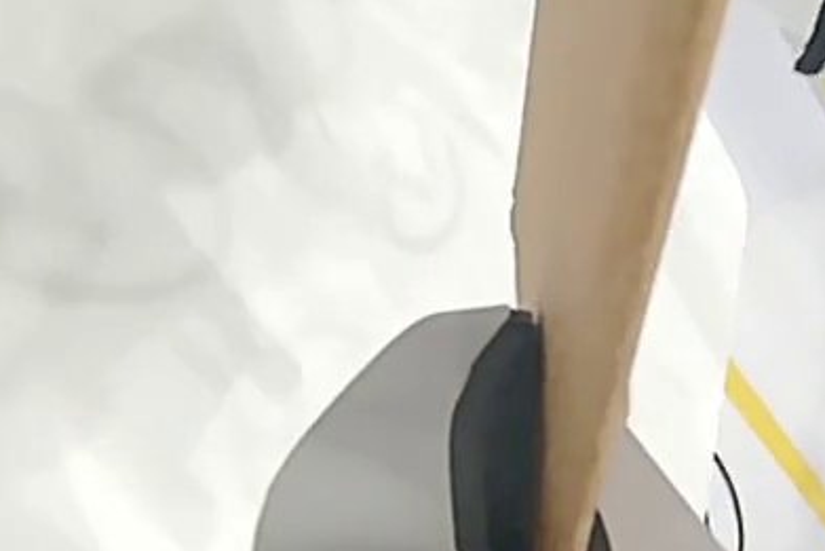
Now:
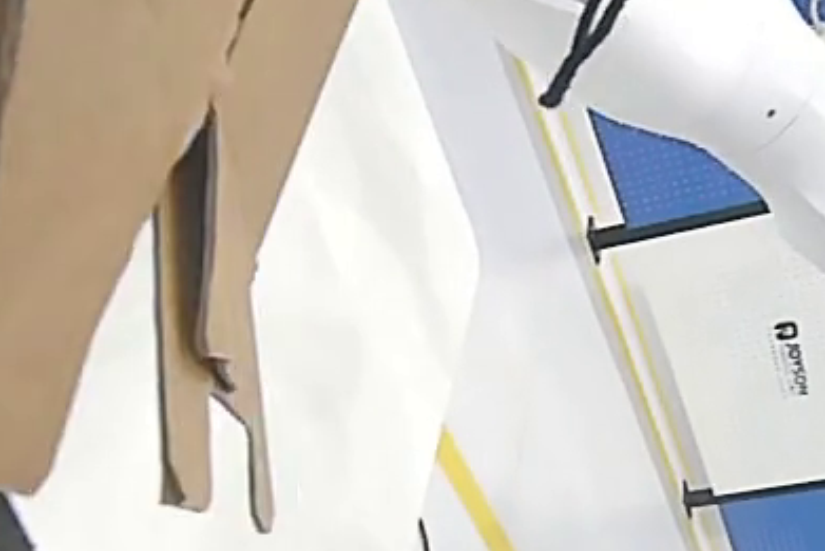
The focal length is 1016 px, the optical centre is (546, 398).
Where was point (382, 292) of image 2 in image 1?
hidden
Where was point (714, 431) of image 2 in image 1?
out of view
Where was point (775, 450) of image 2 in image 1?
out of view
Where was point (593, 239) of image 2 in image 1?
out of view
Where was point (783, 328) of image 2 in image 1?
out of view
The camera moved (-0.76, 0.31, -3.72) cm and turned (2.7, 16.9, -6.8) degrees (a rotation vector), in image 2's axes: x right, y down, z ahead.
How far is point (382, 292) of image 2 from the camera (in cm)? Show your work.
Same point in image 1: hidden, so can't triangulate
Depth by eye ≈ 62.0 cm
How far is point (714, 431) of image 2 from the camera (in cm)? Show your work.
Same point in image 1: out of view, so can't triangulate
Depth by eye ≈ 411.6 cm
